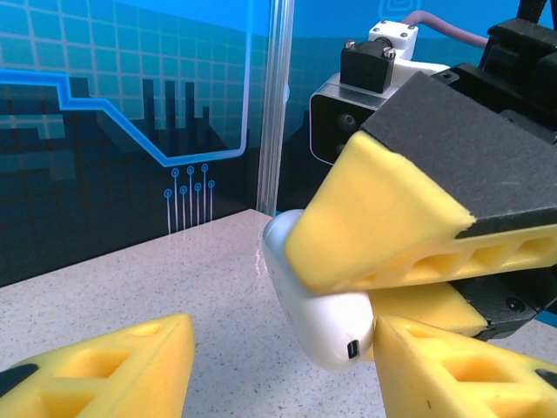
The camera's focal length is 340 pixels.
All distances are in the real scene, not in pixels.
**Based on this photo, what's the distance between the spot at (x=325, y=346) and the spot at (x=262, y=130)?**
77.3 cm.

**Quick sanity check: the spot at (x=18, y=243) more than 20 cm out from the camera?**
Yes.

**Depth reading at the spot at (x=258, y=318)?**
46.8 cm.

**From where this photo was taken, how far away is the spot at (x=335, y=261)?**
7.8 cm.

**what is distance of the spot at (x=262, y=130) to the camera**
82.4 cm.

